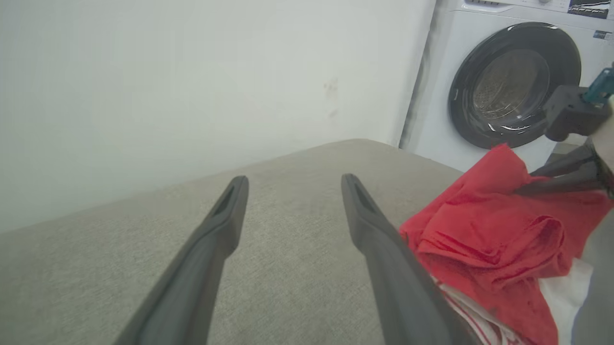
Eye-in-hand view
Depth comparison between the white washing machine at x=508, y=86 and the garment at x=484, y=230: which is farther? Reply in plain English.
The white washing machine sits farther back.
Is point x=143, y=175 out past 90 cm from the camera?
No.
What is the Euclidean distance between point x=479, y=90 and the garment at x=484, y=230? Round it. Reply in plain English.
Roughly 97 cm.
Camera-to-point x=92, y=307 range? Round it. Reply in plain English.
Depth: 18 cm.
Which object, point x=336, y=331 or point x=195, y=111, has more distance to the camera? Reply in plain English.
It's point x=195, y=111.
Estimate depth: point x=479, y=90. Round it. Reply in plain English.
96 cm from the camera.
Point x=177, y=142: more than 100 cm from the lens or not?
No.
